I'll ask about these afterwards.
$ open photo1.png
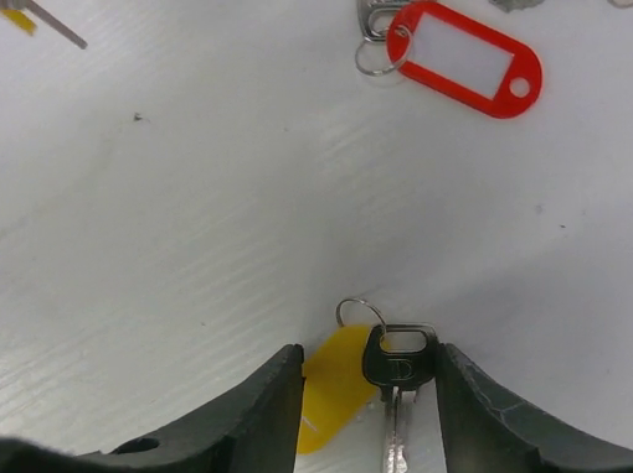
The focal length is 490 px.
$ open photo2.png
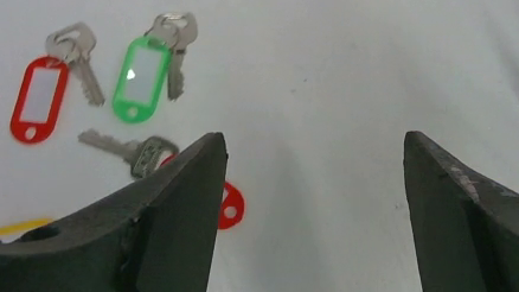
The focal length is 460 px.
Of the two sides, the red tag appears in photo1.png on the right.
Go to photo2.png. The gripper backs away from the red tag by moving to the right.
